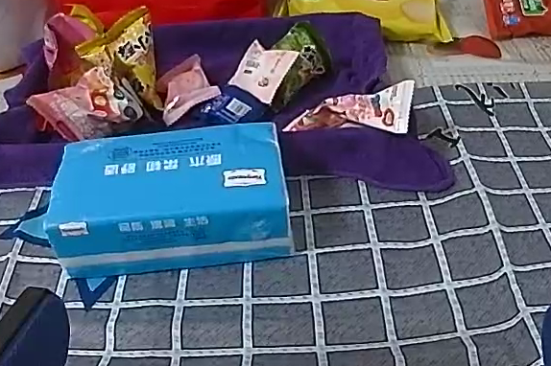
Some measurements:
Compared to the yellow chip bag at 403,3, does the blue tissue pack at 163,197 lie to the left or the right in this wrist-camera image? left
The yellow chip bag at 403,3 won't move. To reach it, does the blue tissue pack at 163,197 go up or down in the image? up
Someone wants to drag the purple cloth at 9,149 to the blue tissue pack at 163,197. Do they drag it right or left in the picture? right
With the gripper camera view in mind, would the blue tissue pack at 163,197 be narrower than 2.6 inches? no
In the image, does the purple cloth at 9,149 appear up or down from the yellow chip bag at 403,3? down
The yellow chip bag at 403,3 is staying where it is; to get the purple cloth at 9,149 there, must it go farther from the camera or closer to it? farther
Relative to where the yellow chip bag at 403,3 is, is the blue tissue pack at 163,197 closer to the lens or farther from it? closer
